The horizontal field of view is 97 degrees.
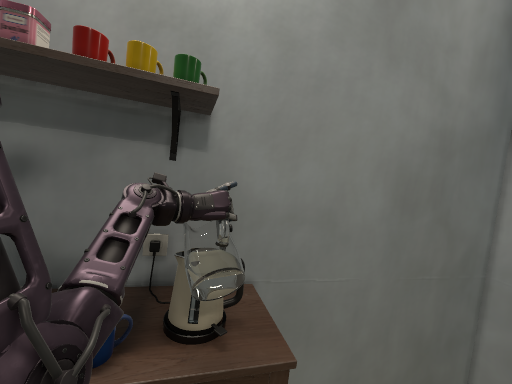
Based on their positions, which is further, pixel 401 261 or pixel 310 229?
pixel 401 261

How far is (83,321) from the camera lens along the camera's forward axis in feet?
0.709

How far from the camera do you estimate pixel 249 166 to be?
3.063 feet

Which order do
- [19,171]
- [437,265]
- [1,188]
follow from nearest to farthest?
[1,188] → [19,171] → [437,265]

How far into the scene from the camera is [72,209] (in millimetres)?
768

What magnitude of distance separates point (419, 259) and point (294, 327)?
79.6 cm

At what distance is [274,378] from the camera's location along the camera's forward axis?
577mm

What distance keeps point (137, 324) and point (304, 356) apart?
83.6cm

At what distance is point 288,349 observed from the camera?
61.5cm

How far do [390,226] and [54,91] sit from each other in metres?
1.503

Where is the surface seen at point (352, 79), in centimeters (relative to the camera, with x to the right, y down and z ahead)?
(44.2, -51.5, 103.9)

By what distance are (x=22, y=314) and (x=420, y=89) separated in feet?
5.060

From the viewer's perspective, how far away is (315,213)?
1.043 metres

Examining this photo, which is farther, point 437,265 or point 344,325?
point 437,265

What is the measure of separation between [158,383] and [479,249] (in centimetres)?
183.3

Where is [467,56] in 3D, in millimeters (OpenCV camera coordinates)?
(1150, -737, 1234)

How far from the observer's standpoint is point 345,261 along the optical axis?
1.115 m

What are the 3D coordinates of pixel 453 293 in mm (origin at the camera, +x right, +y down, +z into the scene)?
(1188, 610, 1365)

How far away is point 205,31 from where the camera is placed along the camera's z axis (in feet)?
2.761

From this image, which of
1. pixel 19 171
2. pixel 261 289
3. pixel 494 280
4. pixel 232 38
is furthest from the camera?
pixel 494 280

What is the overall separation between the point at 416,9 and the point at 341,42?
47.7 centimetres

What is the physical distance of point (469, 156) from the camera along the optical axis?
1.305 m
